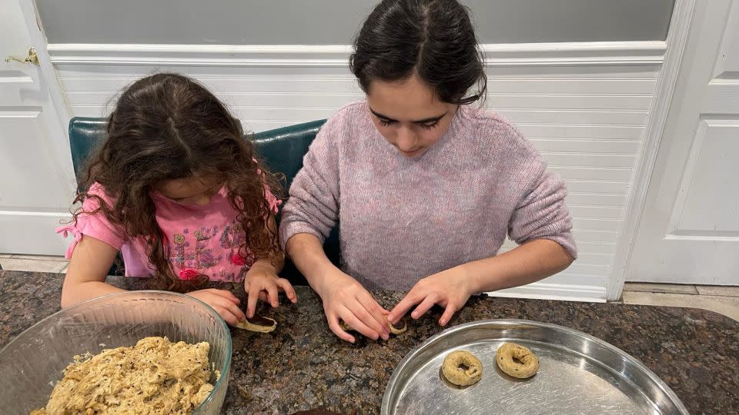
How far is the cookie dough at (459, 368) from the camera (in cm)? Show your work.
Opposite edges: (440, 368), (482, 368)
Physical span ≈ 6.5 cm
Span in pixels = 482 − 440 = 42 px
Focal length ≈ 450 px
Depth = focal length × physical span / span in pixels = 450 × 6.5 / 42 = 69.6 cm
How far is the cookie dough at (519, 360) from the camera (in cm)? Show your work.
Opposite edges: (495, 360), (538, 360)
Physical span ≈ 6.8 cm
Span in pixels = 538 − 495 = 43 px
Depth = focal length × physical span / span in pixels = 450 × 6.8 / 43 = 71.2 cm
